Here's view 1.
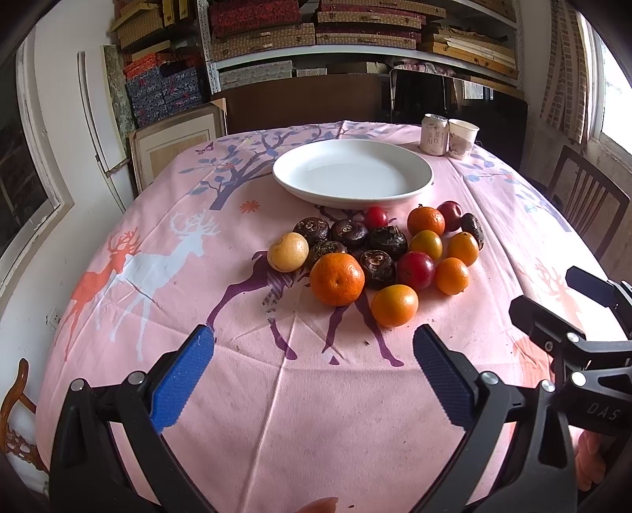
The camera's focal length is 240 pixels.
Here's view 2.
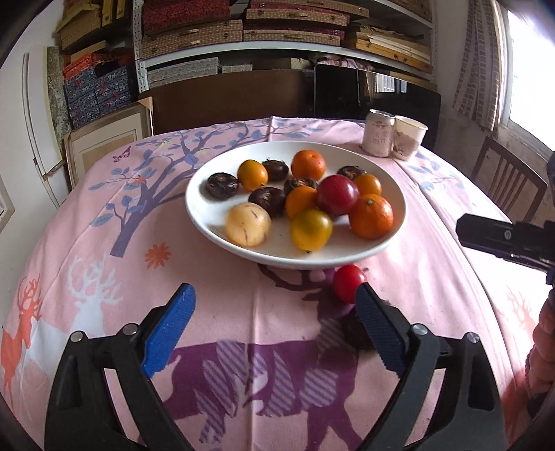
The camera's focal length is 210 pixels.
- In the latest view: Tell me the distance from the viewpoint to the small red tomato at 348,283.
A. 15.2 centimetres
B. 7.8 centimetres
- A
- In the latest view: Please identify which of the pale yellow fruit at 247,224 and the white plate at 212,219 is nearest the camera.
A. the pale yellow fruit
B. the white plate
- A
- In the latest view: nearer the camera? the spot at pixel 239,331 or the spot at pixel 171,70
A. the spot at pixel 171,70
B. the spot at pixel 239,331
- B
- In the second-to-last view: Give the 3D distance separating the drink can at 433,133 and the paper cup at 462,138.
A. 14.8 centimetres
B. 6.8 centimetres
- B
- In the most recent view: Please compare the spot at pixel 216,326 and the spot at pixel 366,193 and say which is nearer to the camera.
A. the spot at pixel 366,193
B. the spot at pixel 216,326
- B
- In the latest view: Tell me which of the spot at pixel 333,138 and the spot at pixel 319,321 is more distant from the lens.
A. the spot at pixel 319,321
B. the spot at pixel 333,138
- B
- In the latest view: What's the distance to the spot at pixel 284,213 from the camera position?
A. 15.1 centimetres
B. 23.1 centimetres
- B
